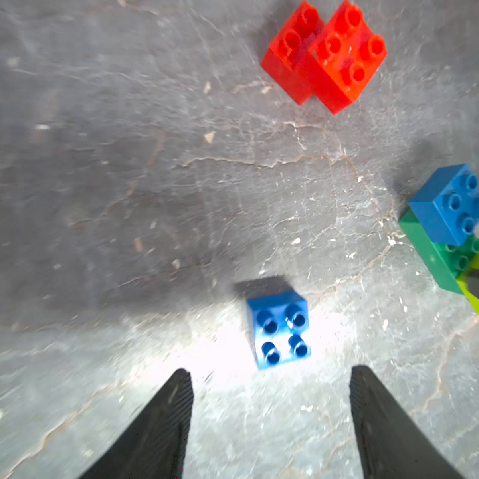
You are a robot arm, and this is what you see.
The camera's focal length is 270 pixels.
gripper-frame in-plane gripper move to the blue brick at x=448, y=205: right by 10 cm and up by 3 cm
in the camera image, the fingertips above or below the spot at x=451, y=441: above
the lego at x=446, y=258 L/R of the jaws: right
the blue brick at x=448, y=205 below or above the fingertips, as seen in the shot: above
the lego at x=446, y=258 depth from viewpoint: 18 cm
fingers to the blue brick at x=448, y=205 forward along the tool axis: 8 cm
